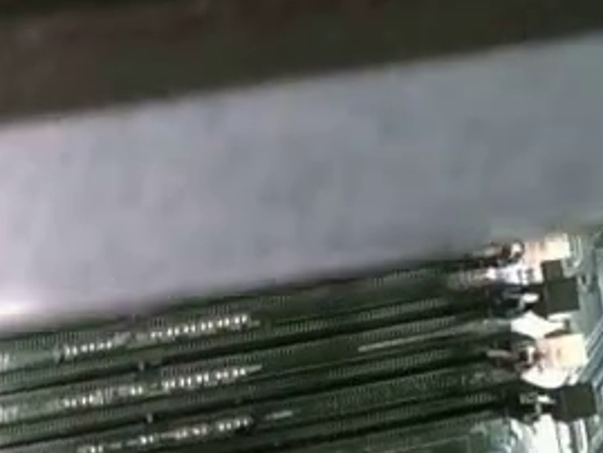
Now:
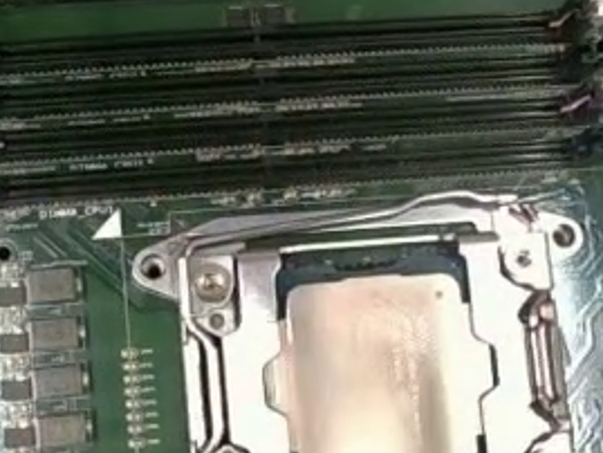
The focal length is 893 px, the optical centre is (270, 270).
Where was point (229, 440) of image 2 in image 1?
out of view
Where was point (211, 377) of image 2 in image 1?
out of view
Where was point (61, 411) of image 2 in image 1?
out of view
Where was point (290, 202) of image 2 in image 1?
out of view
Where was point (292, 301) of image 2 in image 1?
out of view
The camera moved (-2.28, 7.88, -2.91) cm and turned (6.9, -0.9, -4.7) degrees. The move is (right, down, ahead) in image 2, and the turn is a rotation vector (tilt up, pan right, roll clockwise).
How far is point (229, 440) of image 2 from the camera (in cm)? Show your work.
In image 1: out of view, so can't triangulate
Depth by eye ≈ 19.0 cm
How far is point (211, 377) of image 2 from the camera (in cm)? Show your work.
In image 1: out of view, so can't triangulate
Depth by eye ≈ 19.1 cm
